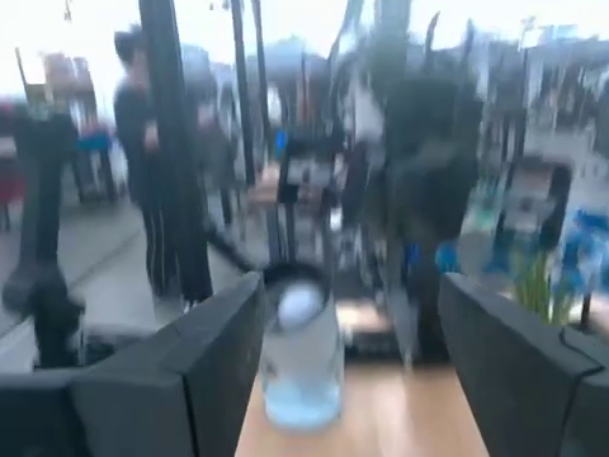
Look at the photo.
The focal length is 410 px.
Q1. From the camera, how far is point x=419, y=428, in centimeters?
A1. It's about 50.3 centimeters away.

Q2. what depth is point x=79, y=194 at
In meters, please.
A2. Close to 4.486 meters.

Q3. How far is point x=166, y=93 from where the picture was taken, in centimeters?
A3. 52.4 centimeters from the camera.

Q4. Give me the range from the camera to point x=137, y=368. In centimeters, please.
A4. 6.0 centimeters, roughly.

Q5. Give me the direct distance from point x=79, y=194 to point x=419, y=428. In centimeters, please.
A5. Roughly 477.7 centimeters in a straight line.

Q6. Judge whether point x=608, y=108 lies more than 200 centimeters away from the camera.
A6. yes

